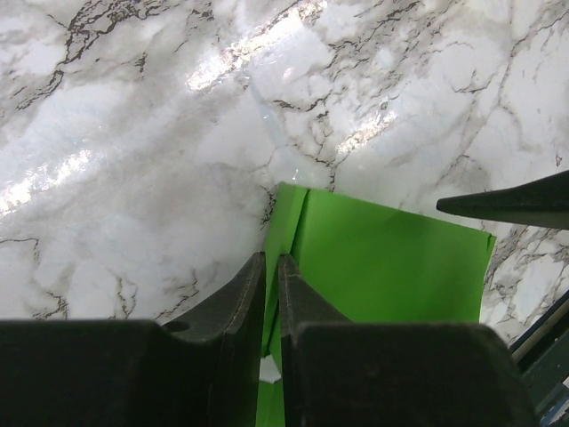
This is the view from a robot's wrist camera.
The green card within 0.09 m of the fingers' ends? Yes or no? yes
